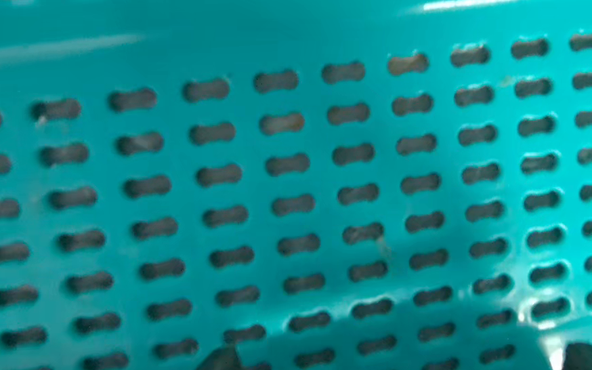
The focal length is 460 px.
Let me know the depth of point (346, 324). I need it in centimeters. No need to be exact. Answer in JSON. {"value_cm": 12}
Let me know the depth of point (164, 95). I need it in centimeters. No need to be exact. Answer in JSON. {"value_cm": 10}
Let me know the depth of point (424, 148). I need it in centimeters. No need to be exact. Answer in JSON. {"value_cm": 11}
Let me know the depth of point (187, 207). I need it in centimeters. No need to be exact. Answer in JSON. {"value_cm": 11}
